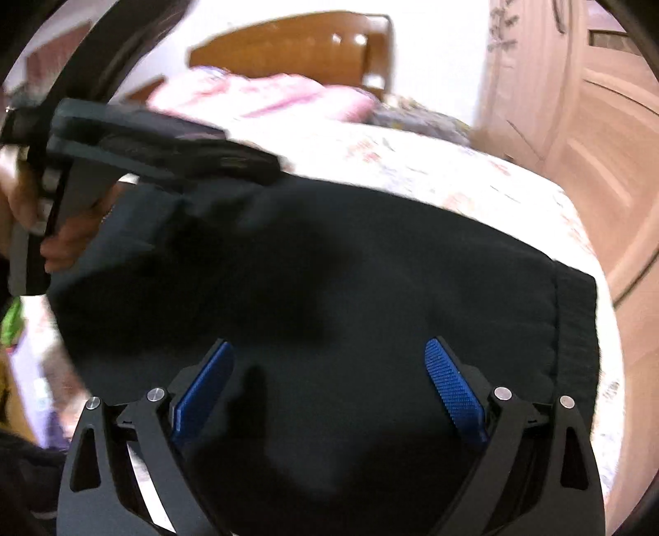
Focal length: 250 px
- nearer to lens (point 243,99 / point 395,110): point 243,99
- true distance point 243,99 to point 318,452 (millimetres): 1291
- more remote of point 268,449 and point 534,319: point 534,319
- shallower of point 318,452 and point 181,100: point 318,452
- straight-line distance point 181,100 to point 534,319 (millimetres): 1619
